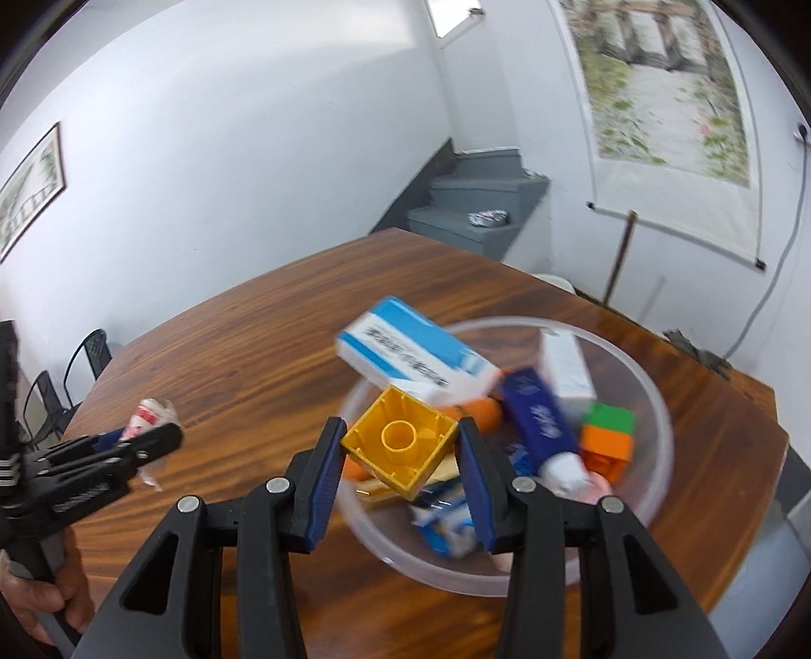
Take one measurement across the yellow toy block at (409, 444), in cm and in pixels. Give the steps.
True size ≈ 3.3 cm
Edge pixels: (365, 411), (437, 465)
Size in the image = √((437 − 365)² + (465 − 411)²) = 90 px
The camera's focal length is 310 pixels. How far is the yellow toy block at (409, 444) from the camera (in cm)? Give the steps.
Depth = focal length × true size / size in the image = 310 × 3.3 / 90 = 11.4 cm
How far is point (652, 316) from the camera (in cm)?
92.6
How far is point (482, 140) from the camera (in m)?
1.566
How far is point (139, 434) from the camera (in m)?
0.133
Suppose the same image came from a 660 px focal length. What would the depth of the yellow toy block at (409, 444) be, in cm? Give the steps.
Depth = focal length × true size / size in the image = 660 × 3.3 / 90 = 24.2 cm
